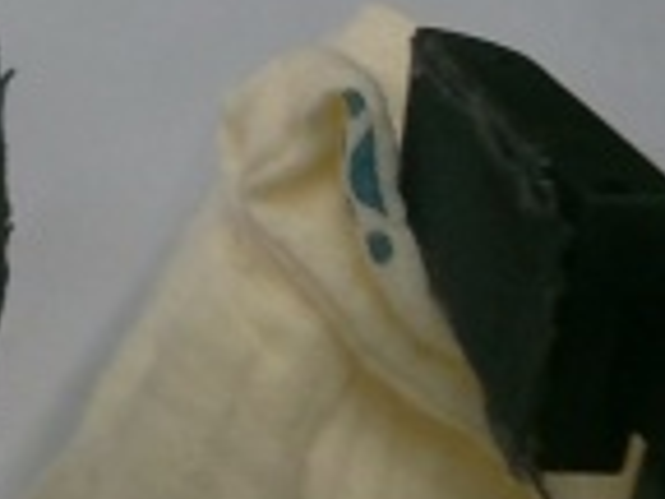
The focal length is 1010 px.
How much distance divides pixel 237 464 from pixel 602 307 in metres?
0.072

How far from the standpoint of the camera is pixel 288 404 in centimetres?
14.4

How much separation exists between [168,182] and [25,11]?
0.141 feet

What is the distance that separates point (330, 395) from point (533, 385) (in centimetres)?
6.4

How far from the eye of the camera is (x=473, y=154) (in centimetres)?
9.3

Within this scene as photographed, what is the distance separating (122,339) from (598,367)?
80mm

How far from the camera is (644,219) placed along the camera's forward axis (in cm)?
7.9

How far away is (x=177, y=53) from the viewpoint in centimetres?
16.8

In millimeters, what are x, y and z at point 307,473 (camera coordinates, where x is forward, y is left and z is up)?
(141, 4, -30)

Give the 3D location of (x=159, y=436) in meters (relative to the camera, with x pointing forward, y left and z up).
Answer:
(0.140, 0.024, -0.026)

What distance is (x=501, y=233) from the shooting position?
0.089 m

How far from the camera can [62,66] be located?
0.164m

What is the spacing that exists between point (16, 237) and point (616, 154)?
0.313 ft

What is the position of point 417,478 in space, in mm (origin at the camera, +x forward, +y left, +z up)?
(144, -10, -30)

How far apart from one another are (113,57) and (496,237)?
96 millimetres

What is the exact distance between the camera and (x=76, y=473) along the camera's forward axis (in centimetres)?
13.6

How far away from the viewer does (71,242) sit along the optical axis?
0.150 meters

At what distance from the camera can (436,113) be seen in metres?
0.100
